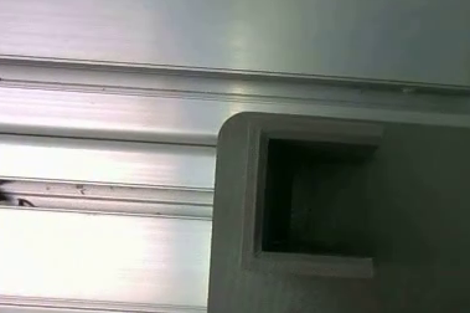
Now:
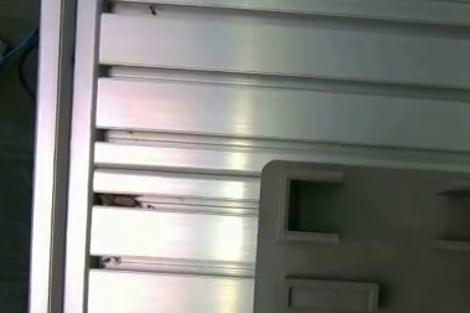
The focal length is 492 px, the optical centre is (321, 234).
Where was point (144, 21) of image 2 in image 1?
out of view
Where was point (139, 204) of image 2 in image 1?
[4, 197]
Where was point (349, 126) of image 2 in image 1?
[384, 53]
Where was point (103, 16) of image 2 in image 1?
out of view
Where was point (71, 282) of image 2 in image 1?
out of view
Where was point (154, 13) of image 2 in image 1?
out of view
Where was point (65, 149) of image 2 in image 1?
out of view
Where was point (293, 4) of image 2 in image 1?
out of view
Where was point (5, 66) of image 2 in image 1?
out of view
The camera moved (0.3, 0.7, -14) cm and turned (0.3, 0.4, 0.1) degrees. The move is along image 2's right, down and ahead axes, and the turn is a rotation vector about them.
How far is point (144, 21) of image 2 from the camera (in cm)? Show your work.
In image 1: out of view, so can't triangulate
Depth ≈ 30.2 cm
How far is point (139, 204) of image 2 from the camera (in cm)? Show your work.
In image 1: (4, 197)
Lens distortion: small
Corrected for the turn = (4, 197) rotated by (-0.3, -0.4, -0.1) degrees = (-1, 200)
Disparity in x = -1 - 139 = -140 px
Pixels from centre = -1 - 321 = -322 px
Depth = (focal length * move right - pixels from centre * move ahead) / disparity = (492 * 0.3 - (-322) * (-14)) / (-140) = (147.6 - 4508) / (-140) = -4360.4 / (-140) = 31.1 cm
